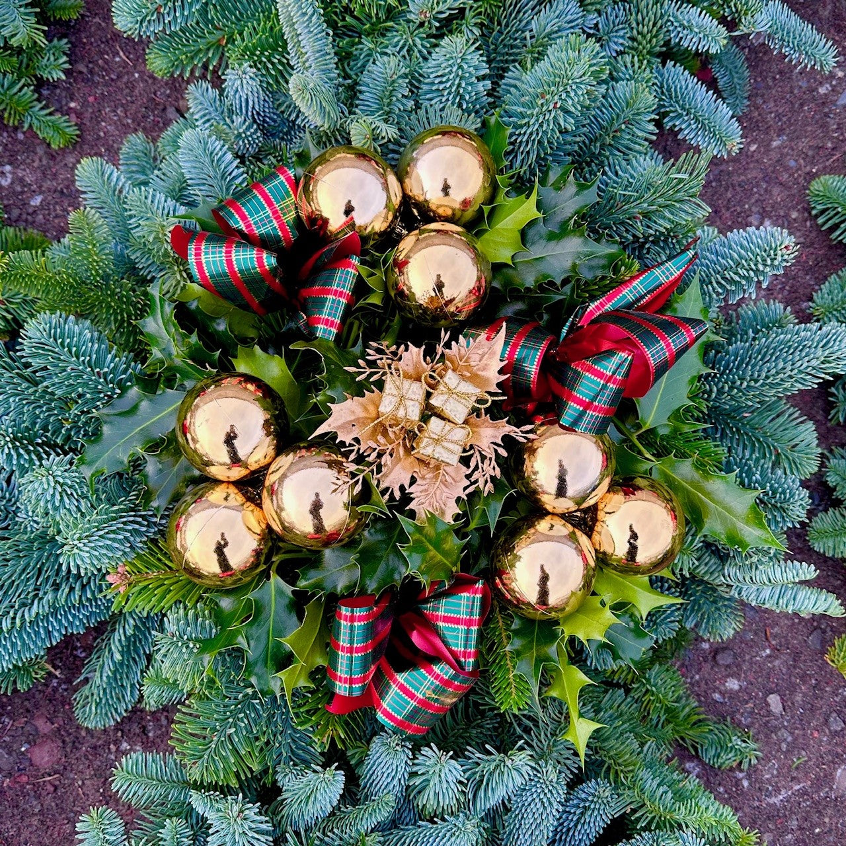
Prompt: Could you tell me the width of the gold foliage pick? Give it in centimetres. Digits only.
Response: 8.6

Prompt: i need the depth for the gold gift box ornament @ [455, 396]
Give it in centimetres. Digits only.
Response: 47.6

Prompt: Please check if the gold bauble @ [230, 425]'s width goes beyond 10 centimeters. Reply YES or NO.
Response: NO

Prompt: the gold gift box ornament @ [455, 396] broader than 5 centimeters
Reply YES or NO.
Response: NO

Prompt: Okay, and how long is the holly leaf @ [718, 505]? Give it in centimetres. Digits only.
Response: 7.9

